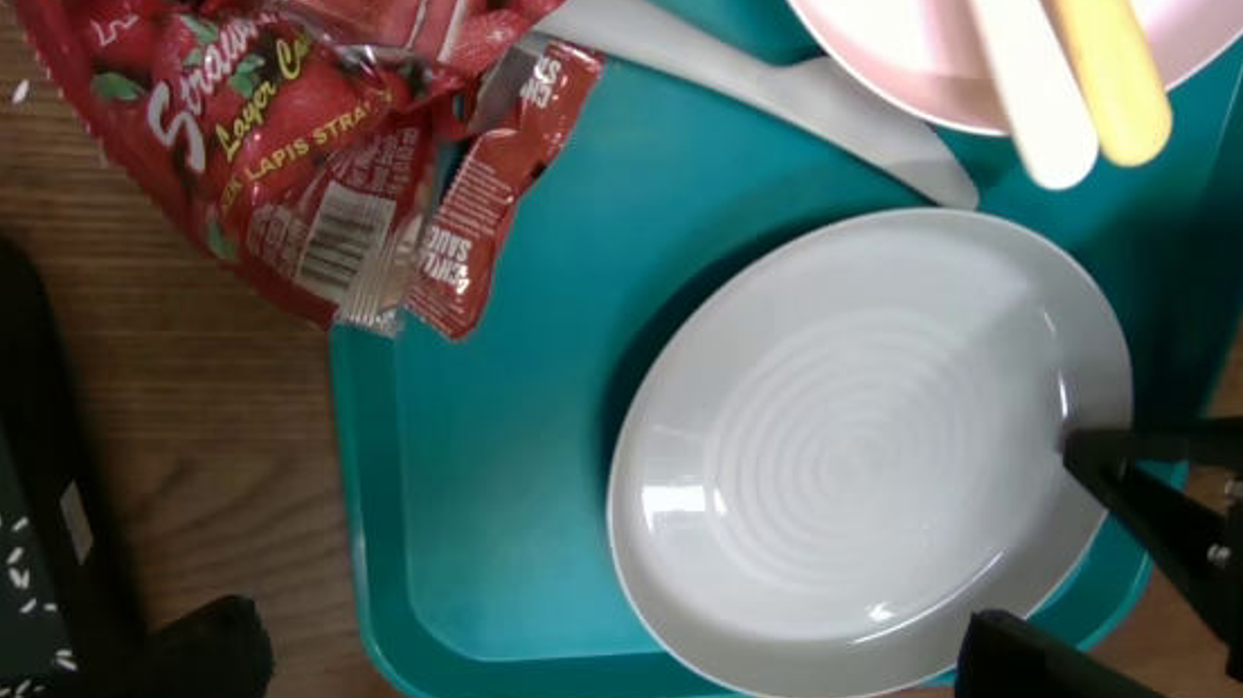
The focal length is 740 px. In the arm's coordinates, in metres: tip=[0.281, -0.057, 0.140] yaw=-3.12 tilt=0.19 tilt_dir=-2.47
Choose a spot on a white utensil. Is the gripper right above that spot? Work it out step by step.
White utensil: pixel (1054, 136)
Going straight down, the gripper lands at: (543, 329)
Error right in the picture: about 0.139 m
Error up in the picture: about 0.061 m
Picture right, in the arm's axes = (cos(yaw), sin(yaw)) = (cos(-3.12), sin(-3.12)) = (-1.000, -0.022)
Picture up, in the arm's axes = (-sin(yaw), cos(yaw)) = (0.022, -1.000)
Move = error right * picture right + error up * picture up = 0.139 * (-1.000, -0.022) + 0.061 * (0.022, -1.000) = (-0.138, -0.064) m
Goal = tip + move = (0.281, -0.057) + (-0.138, -0.064) = (0.143, -0.121) m
Distance to move = sqrt((-0.138)^2 + (-0.064)^2) = 0.152 m
Lined up (within 0.02 m)? 0.152 >= 0.02, so no
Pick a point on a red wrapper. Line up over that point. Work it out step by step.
Red wrapper: pixel (514, 151)
Going straight down, the gripper lands at: (543, 329)
Error right in the picture: about -0.008 m
Error up in the picture: about 0.054 m
Picture right, in the arm's axes = (cos(yaw), sin(yaw)) = (cos(-3.12), sin(-3.12)) = (-1.000, -0.022)
Picture up, in the arm's axes = (-sin(yaw), cos(yaw)) = (0.022, -1.000)
Move = error right * picture right + error up * picture up = -0.008 * (-1.000, -0.022) + 0.054 * (0.022, -1.000) = (0.009, -0.054) m
Goal = tip + move = (0.281, -0.057) + (0.009, -0.054) = (0.290, -0.111) m
Distance to move = sqrt(0.009^2 + (-0.054)^2) = 0.055 m
Lined up already (within 0.02 m)? 0.055 >= 0.02, so no
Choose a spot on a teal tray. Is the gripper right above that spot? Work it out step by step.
Teal tray: pixel (685, 185)
Going straight down, the gripper lands at: (543, 329)
Error right in the picture: about 0.044 m
Error up in the picture: about 0.044 m
Picture right, in the arm's axes = (cos(yaw), sin(yaw)) = (cos(-3.12), sin(-3.12)) = (-1.000, -0.022)
Picture up, in the arm's axes = (-sin(yaw), cos(yaw)) = (0.022, -1.000)
Move = error right * picture right + error up * picture up = 0.044 * (-1.000, -0.022) + 0.044 * (0.022, -1.000) = (-0.043, -0.045) m
Goal = tip + move = (0.281, -0.057) + (-0.043, -0.045) = (0.238, -0.102) m
Distance to move = sqrt((-0.043)^2 + (-0.045)^2) = 0.062 m
Lined up (within 0.02 m)? 0.062 >= 0.02, so no
